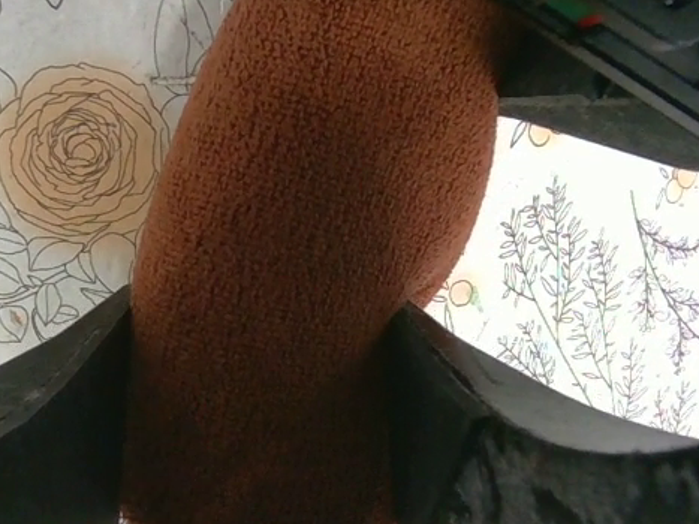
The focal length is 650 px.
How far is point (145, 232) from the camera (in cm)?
12.1
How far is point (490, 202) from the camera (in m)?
0.19
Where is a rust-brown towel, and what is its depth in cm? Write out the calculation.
Position in the image: (313, 208)
Endpoints: (158, 191), (449, 268)
Size in the image = √((449 - 158)² + (268 - 191)²) = 301 px
Actual size ≈ 5.5 cm
Depth = focal length · actual size / size in the image = 650 · 5.5 / 301 = 11.9 cm
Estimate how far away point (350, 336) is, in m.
0.11
